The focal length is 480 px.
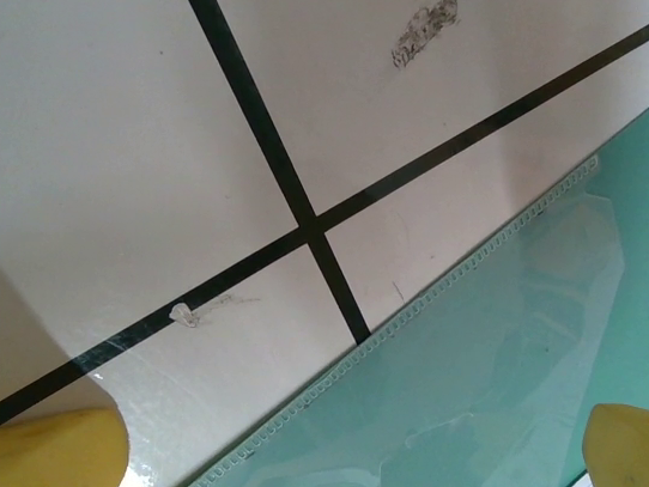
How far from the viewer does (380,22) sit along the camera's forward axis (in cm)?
8.3

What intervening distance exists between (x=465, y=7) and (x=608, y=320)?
4.20 inches

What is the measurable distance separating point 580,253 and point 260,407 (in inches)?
3.64

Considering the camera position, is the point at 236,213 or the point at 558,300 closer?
the point at 236,213

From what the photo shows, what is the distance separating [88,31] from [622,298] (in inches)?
5.97

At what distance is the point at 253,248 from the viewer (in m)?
0.09

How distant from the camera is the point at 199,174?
0.262 ft

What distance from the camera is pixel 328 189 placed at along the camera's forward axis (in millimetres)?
90

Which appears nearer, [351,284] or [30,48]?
[30,48]

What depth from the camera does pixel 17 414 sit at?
82 mm

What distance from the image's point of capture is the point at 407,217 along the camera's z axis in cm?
9.9

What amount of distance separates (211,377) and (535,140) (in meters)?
0.09

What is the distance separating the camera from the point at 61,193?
0.07 m

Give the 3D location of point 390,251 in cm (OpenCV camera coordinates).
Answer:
(1.4, 0.2, 10.1)

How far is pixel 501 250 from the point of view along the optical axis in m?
0.11

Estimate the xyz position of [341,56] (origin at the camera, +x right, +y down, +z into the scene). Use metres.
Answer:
(0.003, -0.032, 0.082)

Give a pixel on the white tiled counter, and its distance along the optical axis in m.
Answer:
(105, 142), 0.073 m

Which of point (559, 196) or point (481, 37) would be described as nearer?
point (481, 37)
